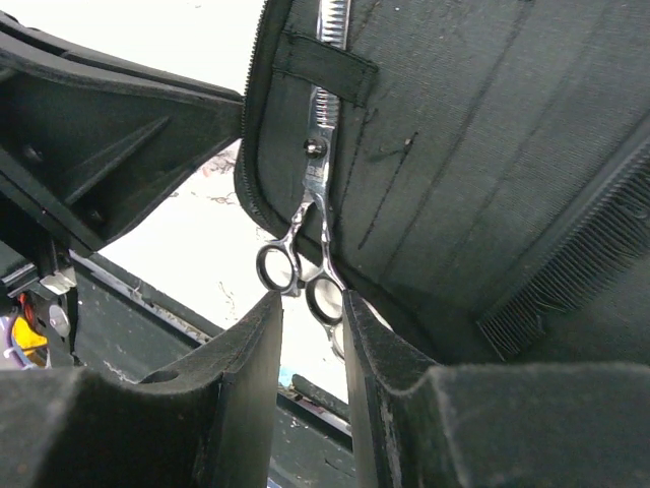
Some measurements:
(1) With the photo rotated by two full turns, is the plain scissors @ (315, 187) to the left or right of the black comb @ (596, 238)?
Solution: left
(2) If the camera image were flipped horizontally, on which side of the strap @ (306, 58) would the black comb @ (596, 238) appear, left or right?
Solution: left
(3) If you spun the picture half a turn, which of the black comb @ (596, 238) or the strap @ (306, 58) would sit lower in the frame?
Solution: the strap
